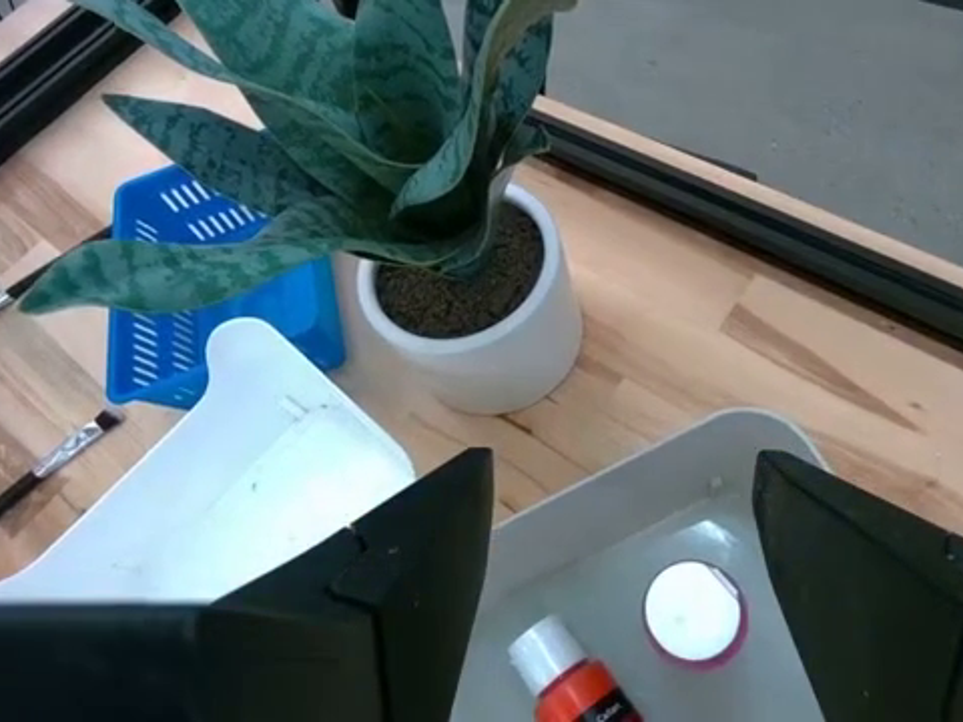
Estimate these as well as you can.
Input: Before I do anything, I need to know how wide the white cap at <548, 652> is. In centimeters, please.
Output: 2.6 centimeters
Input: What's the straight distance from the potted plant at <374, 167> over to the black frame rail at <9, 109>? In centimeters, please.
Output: 51.0 centimeters
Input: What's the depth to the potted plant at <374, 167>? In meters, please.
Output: 0.204 meters
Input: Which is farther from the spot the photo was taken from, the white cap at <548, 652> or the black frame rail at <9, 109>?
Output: the black frame rail
